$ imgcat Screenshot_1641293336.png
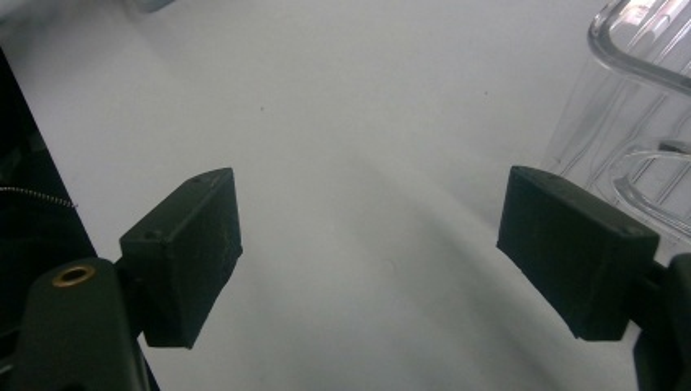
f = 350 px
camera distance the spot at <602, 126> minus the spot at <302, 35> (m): -0.070
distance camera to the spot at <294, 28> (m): 0.208
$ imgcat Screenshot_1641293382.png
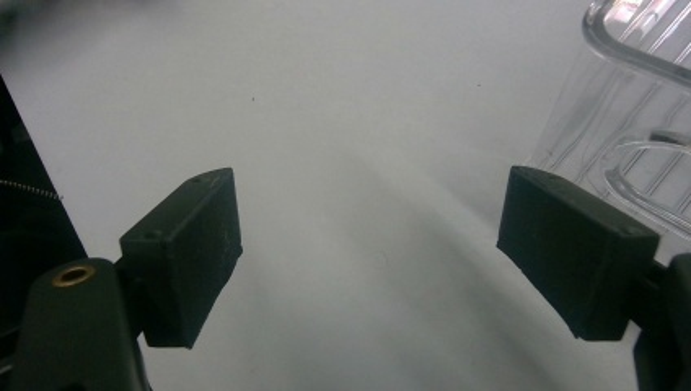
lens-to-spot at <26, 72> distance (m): 0.255
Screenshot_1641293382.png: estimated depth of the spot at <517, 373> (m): 0.111
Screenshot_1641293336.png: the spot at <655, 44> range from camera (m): 0.142
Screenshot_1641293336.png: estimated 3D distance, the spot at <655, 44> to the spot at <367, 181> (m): 0.128
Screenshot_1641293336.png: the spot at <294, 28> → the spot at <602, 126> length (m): 0.165
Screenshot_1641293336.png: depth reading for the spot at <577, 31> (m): 0.155
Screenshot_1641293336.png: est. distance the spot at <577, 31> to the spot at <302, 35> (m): 0.138
